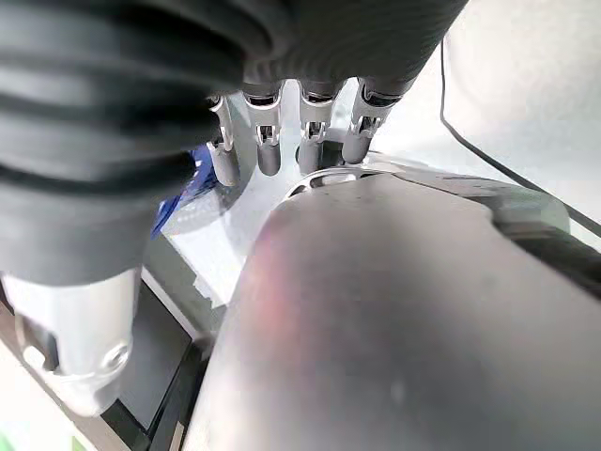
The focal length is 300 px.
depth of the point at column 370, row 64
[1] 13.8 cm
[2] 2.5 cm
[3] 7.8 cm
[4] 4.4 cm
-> 3
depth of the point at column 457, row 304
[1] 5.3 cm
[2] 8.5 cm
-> 2
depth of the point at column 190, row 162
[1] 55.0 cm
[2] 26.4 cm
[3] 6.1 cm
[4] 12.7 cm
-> 3
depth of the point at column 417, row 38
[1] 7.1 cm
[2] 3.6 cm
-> 1
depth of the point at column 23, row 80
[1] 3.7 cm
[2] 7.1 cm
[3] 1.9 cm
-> 1
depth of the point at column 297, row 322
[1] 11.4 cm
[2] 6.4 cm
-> 2
